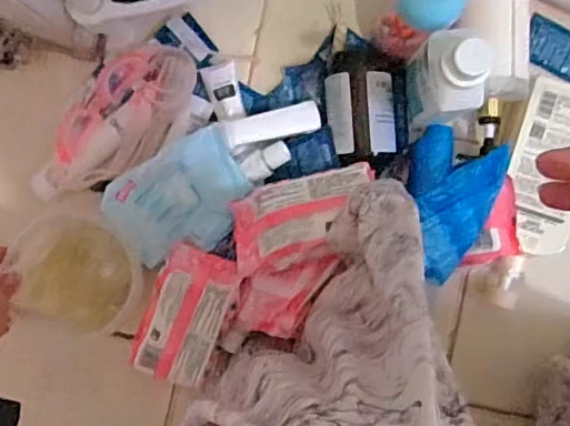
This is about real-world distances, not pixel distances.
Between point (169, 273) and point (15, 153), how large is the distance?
0.812ft

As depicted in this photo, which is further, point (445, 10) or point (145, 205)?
point (145, 205)

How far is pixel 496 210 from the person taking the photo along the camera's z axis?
653 millimetres

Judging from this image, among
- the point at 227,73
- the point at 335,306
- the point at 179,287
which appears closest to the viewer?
the point at 335,306

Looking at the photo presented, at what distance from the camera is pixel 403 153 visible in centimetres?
69.6

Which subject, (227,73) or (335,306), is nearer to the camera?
(335,306)

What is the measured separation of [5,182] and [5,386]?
0.763 ft

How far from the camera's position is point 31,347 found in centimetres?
73.4

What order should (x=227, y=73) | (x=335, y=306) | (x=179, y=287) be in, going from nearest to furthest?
(x=335, y=306) → (x=179, y=287) → (x=227, y=73)

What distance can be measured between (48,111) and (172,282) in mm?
263

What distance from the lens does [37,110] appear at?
743 millimetres

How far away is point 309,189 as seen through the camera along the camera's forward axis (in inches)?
24.96

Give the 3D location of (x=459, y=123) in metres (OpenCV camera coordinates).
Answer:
(0.212, -0.109, 0.744)

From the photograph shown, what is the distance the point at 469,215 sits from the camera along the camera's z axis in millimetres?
644

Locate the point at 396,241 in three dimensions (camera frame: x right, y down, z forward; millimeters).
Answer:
(82, 21, 455)

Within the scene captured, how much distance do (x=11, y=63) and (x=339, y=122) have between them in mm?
383

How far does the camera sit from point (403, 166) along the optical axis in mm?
698

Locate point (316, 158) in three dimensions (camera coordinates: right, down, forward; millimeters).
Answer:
(36, -61, 692)

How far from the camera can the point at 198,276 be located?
663 millimetres

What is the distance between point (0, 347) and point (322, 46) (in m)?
0.502

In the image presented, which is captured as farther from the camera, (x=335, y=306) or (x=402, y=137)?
(x=402, y=137)

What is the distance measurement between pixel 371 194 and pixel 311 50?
0.252 meters

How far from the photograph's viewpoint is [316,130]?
2.270ft
